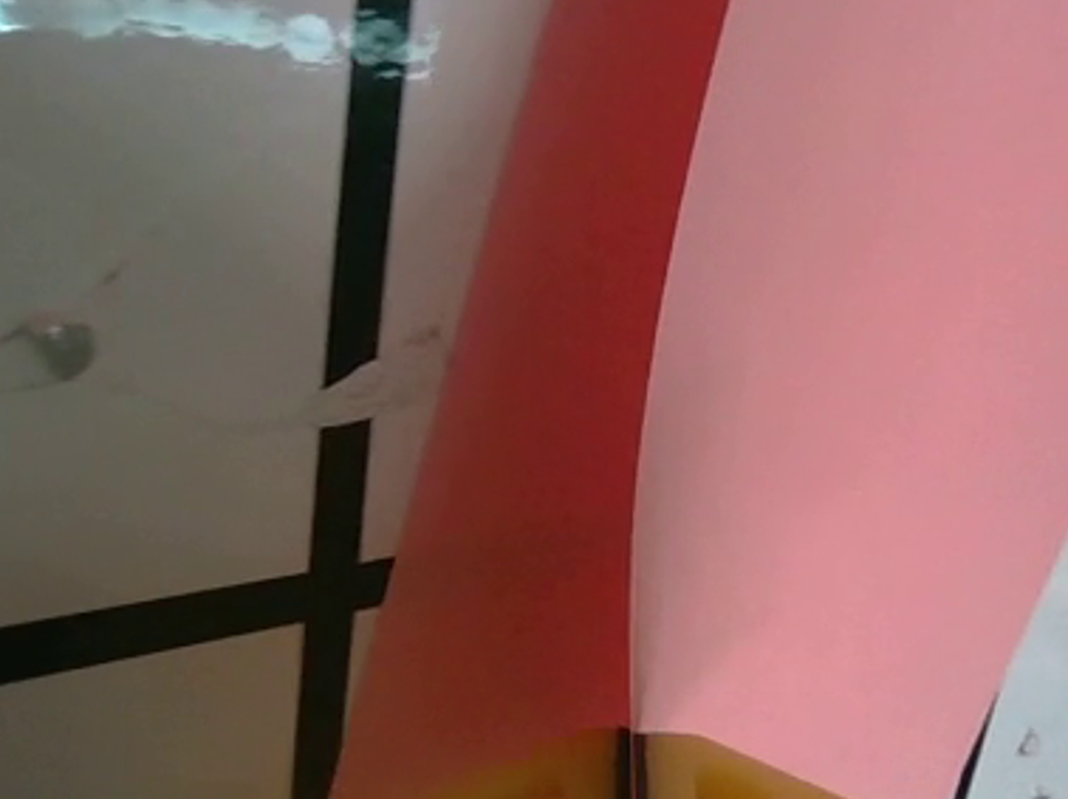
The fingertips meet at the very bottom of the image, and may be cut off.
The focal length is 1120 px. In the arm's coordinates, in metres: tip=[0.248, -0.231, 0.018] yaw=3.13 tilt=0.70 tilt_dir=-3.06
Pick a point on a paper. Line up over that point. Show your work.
Paper: at (962, 207)
Spot straight below the gripper: (564, 729)
Error right in the image ≈ 0.050 m
Error up in the image ≈ 0.040 m
Image right, in the arm's axes = (cos(yaw), sin(yaw)) = (cos(3.13), sin(3.13)) = (-1.000, 0.012)
Image up, in the arm's axes = (-sin(yaw), cos(yaw)) = (-0.012, -1.000)
Move = error right × image right + error up × image up = 0.050 × (-1.000, 0.012) + 0.040 × (-0.012, -1.000) = (-0.050, -0.039) m
New position = tip + move = (0.248, -0.231) + (-0.050, -0.039) = (0.198, -0.270) m
Distance to move = √((-0.050)² + (-0.039)²) = 0.063 m
Lined up to begin with (within 0.02 m)? 0.063 ≥ 0.02, so no
